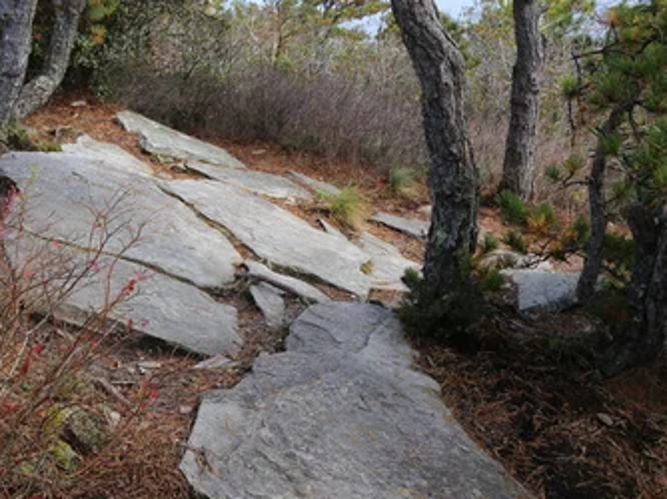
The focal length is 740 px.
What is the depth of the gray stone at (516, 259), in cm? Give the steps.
Opposite edges: (479, 260), (550, 261)
Physical size ≈ 33.5 cm
Size in the image = √((550 − 479)² + (261 − 260)²) = 71 px
Depth = focal length × physical size / size in the image = 740 × 33.5 / 71 = 349.2 cm
